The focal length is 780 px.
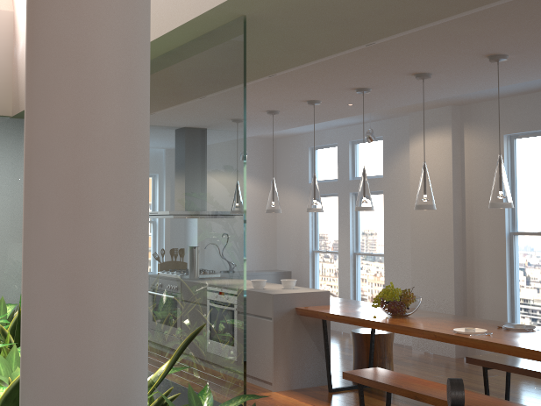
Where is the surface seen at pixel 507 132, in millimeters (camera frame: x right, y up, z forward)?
(2402, 713, 7869)

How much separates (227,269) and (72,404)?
1283 millimetres

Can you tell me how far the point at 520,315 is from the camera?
308 inches

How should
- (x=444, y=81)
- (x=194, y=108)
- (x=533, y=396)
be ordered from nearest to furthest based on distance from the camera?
(x=194, y=108), (x=444, y=81), (x=533, y=396)

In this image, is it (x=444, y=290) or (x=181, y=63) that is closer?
(x=181, y=63)

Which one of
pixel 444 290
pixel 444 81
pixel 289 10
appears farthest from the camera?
pixel 444 290

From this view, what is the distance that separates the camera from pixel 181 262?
139 inches

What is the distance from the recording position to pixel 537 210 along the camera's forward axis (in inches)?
303

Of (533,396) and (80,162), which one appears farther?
(533,396)

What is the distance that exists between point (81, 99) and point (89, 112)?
0.04m

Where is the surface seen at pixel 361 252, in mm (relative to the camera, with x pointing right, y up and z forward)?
(1177, -644, 10075)

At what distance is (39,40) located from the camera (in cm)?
196

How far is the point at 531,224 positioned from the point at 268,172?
483 cm

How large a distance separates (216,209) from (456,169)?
5640 mm

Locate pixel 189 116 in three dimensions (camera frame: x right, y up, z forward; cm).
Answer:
(-36, 39, 347)

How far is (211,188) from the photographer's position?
10.7 feet

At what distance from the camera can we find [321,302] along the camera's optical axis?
6.97 metres

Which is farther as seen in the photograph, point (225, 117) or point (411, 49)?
point (411, 49)

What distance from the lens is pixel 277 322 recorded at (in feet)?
22.1

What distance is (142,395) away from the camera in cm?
204

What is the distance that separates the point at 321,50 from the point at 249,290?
12.3 feet

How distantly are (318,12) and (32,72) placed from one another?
1.37 m

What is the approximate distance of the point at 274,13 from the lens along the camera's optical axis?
3.03m
